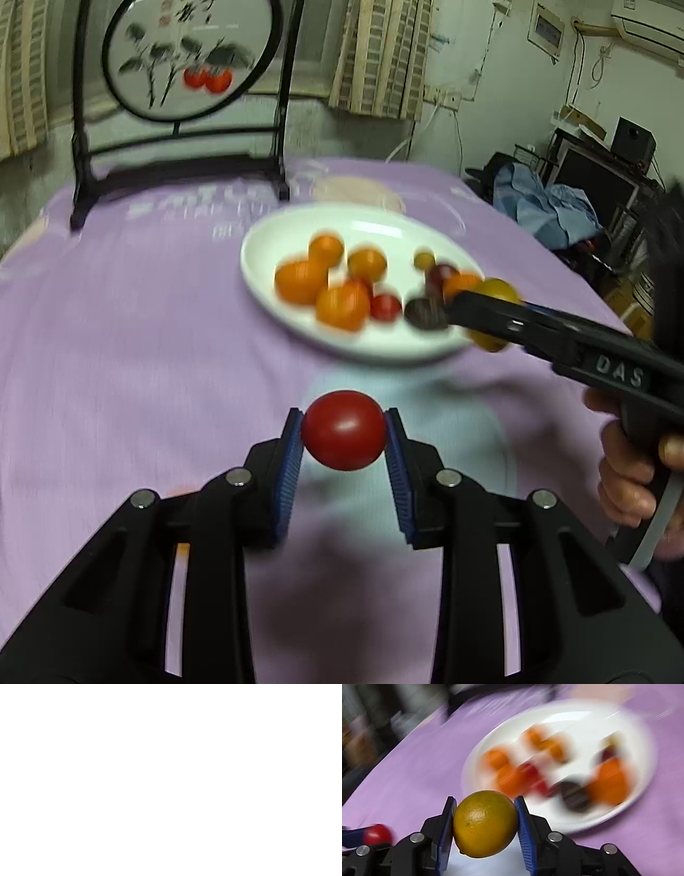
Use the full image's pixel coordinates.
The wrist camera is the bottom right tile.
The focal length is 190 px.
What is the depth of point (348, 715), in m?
1.842
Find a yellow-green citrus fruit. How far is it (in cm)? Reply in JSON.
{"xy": [486, 824], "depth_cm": 9.4}
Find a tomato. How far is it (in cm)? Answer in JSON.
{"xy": [378, 834], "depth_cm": 13.6}
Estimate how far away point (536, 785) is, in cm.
20.2
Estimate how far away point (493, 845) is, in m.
0.094
